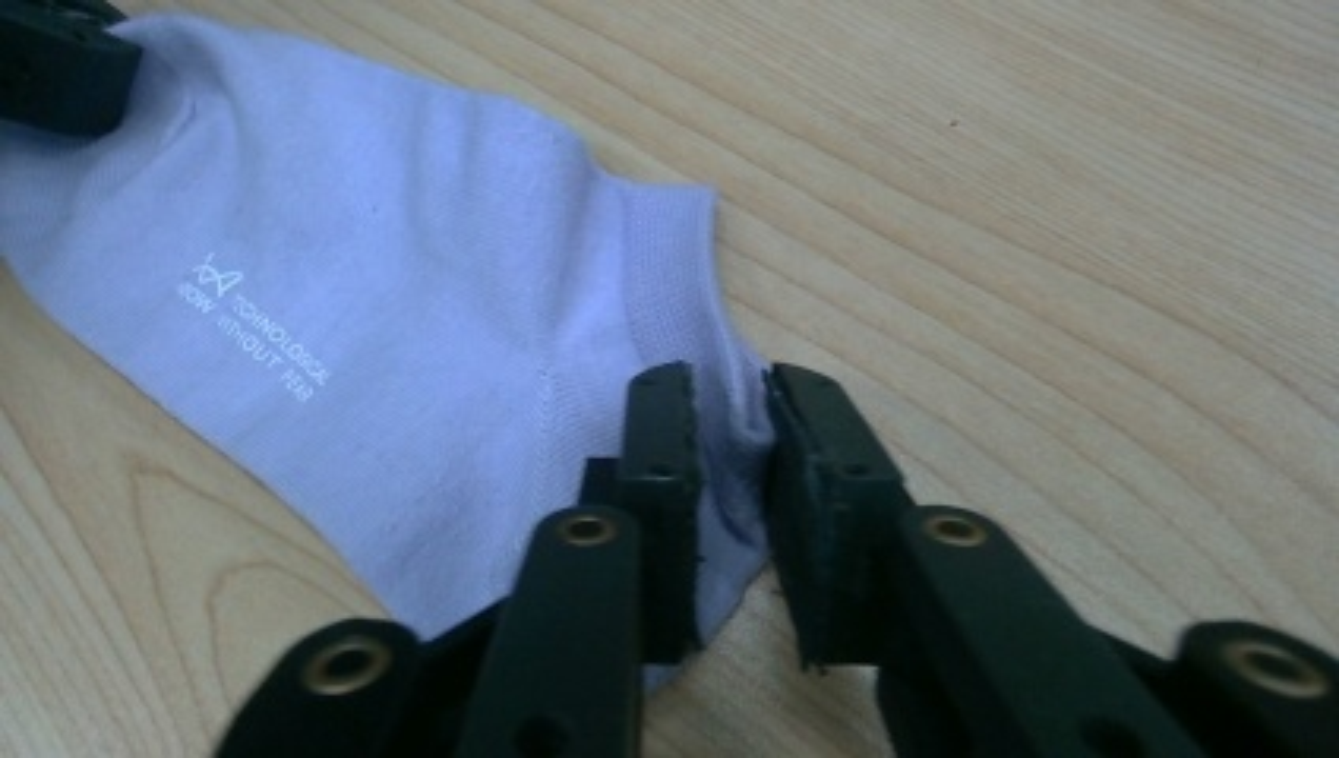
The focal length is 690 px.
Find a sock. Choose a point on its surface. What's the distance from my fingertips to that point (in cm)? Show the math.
Where the fingertips would meet: pixel (722, 418), depth ~ 11.2 cm
Sock: pixel (352, 257), depth ~ 13.2 cm
Forward = object depth - fingertip depth = 13.2 - 11.2 = 2.0 cm
Right of the fingertips ~ -7.0 cm
Down from the fingertips ~ -3.0 cm
Straight-line distance = sqrt(forward**2 + right**2 + down**2) = sqrt(2.0**2 + (-7.0)**2 + (-3.0)**2) = 7.9 cm
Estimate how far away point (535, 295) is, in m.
0.109
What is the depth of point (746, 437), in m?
0.090
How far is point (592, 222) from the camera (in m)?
0.129
